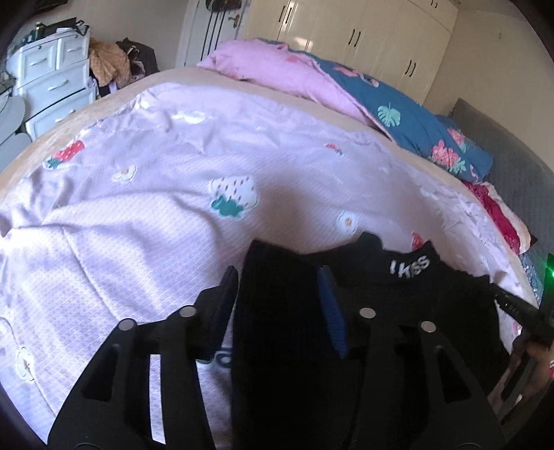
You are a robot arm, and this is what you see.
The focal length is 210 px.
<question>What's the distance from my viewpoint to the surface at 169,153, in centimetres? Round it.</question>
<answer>~26 cm</answer>
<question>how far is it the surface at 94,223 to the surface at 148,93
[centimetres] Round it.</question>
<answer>~39 cm</answer>
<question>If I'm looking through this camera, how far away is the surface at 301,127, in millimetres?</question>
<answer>~445 mm</answer>
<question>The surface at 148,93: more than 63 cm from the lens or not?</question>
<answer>no</answer>
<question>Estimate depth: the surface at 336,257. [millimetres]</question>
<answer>~210 mm</answer>
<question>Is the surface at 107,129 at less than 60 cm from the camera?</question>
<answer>yes</answer>
